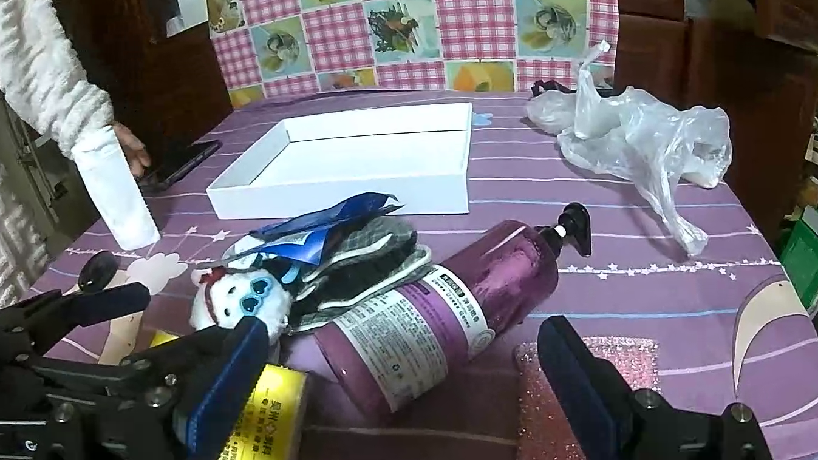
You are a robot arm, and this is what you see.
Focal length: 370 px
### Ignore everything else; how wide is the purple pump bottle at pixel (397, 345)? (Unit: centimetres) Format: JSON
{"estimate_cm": 4.8}

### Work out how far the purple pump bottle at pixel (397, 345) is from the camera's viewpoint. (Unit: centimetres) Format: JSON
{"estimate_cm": 15.8}

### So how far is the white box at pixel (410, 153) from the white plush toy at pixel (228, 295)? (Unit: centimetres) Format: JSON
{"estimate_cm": 28.8}

